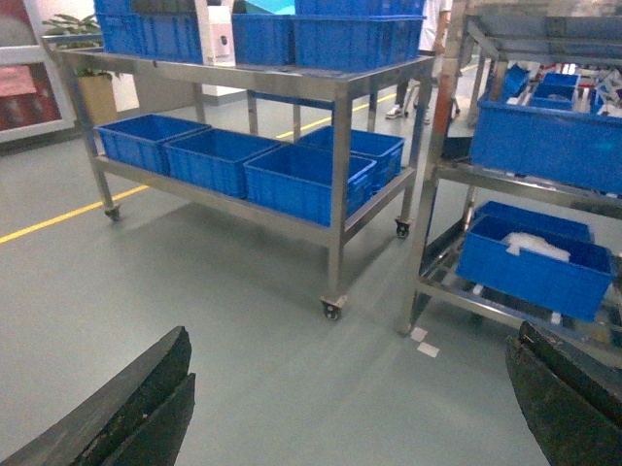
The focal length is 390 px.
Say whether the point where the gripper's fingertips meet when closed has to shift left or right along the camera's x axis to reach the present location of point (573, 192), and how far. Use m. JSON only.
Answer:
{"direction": "right", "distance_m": 0.638}

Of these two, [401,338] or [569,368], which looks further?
[401,338]

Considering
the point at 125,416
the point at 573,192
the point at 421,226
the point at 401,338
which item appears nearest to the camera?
the point at 125,416

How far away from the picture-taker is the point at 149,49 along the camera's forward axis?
66.23 inches

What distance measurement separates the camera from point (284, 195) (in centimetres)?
147.1

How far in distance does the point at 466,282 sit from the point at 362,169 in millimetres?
581

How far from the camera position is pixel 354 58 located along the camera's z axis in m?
1.354

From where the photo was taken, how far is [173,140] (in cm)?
180.5

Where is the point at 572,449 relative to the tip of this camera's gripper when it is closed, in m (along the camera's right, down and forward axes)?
(0.044, 0.021, -0.019)

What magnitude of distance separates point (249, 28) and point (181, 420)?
1640 mm

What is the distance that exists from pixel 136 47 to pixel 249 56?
585mm

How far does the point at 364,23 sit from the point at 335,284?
900 mm

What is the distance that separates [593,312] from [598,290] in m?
0.069

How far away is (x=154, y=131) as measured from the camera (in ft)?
7.163

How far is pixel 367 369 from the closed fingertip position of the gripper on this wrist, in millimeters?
1334

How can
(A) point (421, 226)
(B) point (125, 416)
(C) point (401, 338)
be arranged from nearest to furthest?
(B) point (125, 416) < (A) point (421, 226) < (C) point (401, 338)

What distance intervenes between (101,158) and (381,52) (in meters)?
1.517

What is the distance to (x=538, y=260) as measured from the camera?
1.212m

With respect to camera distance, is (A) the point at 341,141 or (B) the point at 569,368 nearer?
(B) the point at 569,368

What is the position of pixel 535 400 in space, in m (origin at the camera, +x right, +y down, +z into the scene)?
(0.051, 0.037, 0.092)

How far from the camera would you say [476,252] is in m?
1.313

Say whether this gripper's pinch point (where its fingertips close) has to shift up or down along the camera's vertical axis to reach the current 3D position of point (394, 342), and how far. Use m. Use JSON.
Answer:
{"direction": "down", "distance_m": 0.350}

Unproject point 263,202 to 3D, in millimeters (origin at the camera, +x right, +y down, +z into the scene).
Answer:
(-220, -159, 1546)

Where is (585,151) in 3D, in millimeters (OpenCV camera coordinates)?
(667, -229, 981)

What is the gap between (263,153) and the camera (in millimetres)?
1641

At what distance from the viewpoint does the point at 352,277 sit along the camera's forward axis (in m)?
1.810

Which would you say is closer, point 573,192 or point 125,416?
point 125,416
